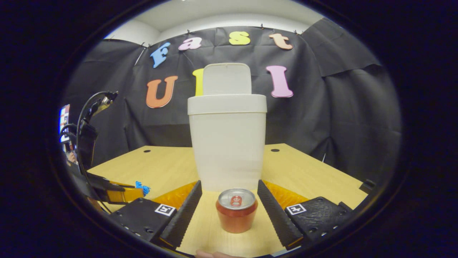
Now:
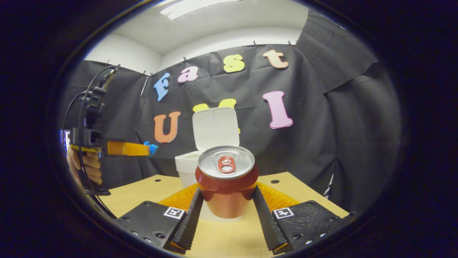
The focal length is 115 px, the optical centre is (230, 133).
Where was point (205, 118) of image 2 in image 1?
[218, 71]
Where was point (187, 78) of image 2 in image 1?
[189, 47]
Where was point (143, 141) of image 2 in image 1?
[132, 108]
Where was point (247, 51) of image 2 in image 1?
[253, 30]
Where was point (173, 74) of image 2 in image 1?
[174, 44]
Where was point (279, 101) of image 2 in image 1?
[282, 75]
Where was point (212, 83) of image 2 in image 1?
[215, 52]
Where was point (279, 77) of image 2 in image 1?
[282, 55]
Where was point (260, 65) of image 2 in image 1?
[265, 43]
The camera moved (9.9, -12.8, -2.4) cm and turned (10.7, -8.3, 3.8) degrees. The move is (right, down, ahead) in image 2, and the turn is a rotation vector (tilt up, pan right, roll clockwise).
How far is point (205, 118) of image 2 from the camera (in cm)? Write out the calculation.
In image 1: (218, 71)
Lens distortion: too large to triangulate
Depth: about 45.8 cm
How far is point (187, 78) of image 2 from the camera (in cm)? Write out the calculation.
In image 1: (189, 47)
Lens distortion: too large to triangulate
Depth: about 91.5 cm
